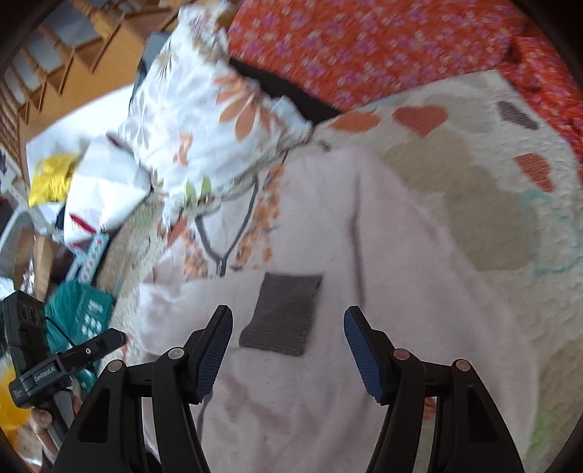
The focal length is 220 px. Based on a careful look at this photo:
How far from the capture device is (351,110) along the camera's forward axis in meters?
0.34

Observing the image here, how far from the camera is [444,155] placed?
0.20m

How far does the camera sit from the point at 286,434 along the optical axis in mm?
132

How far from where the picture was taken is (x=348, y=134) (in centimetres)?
30.5

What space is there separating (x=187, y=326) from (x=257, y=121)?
375 millimetres

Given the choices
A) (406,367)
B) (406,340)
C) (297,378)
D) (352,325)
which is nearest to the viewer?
(406,367)

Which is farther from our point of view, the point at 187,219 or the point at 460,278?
the point at 187,219

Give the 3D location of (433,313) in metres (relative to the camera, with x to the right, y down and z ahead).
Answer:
(0.117, 0.051, 0.147)

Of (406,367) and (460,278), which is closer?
(406,367)

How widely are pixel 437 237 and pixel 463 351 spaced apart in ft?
0.35

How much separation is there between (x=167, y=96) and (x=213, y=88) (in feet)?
0.38

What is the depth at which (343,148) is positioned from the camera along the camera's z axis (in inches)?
11.60

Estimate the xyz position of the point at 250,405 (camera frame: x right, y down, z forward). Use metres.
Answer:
(-0.033, 0.137, 0.162)

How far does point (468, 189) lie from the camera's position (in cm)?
16.8

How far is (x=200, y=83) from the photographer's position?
306 millimetres

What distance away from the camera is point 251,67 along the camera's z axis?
0.33 metres

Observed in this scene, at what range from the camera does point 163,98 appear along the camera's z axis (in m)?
0.33

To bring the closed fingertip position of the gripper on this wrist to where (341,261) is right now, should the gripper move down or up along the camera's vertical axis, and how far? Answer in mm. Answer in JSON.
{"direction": "up", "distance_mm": 26}

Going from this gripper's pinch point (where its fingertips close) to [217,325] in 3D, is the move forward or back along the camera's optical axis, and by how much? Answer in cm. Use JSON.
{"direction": "back", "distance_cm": 3.5}

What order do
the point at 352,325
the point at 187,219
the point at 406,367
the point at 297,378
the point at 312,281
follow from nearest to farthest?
the point at 406,367 < the point at 352,325 < the point at 297,378 < the point at 312,281 < the point at 187,219

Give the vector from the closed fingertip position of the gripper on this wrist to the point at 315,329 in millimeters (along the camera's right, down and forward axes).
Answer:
(23, 34, 60)

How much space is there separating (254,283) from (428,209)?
21.2 cm

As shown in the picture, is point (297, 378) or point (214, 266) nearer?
point (297, 378)

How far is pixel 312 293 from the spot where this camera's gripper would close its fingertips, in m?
0.09

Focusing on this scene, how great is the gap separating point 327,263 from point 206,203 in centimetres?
36.0

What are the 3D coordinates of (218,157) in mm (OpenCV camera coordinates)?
(-138, -185, 404)

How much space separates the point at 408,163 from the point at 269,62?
1.091 ft
